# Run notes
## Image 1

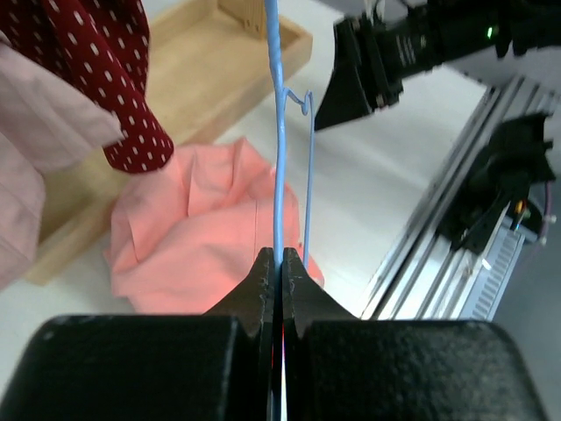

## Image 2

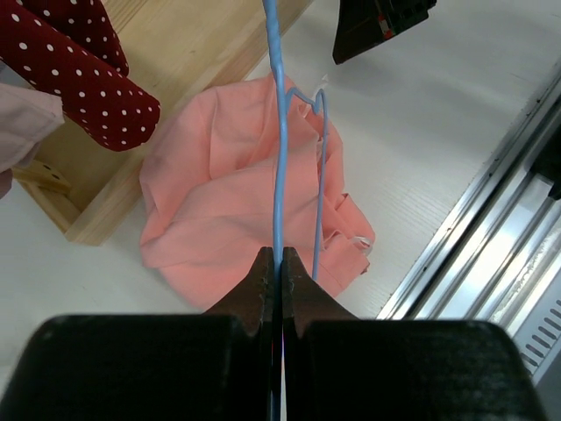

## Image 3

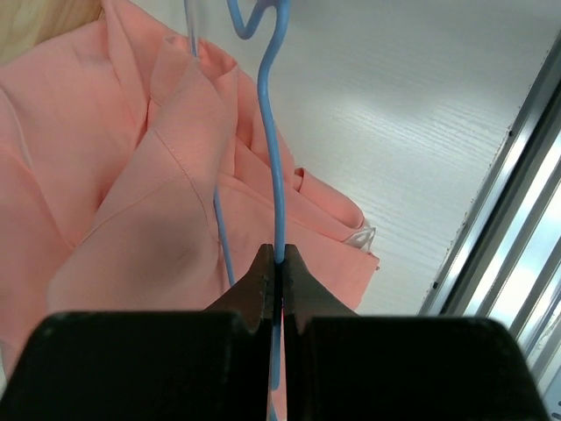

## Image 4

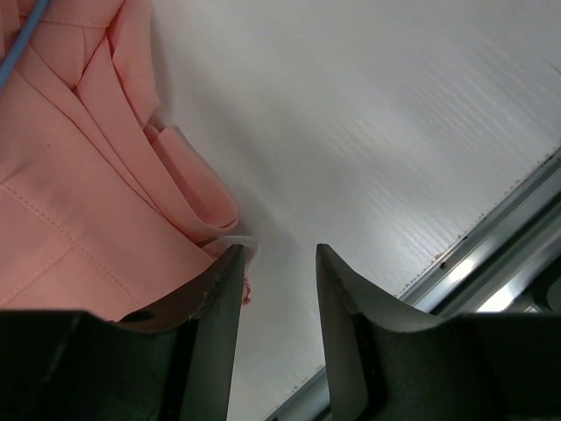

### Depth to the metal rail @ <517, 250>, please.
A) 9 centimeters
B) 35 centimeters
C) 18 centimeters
C) 18 centimeters

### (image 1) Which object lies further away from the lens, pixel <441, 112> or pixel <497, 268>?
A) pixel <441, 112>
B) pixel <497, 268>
A) pixel <441, 112>

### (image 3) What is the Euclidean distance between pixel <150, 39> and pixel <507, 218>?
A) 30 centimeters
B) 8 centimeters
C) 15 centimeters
A) 30 centimeters

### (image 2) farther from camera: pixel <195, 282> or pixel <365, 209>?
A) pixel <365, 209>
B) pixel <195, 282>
A) pixel <365, 209>

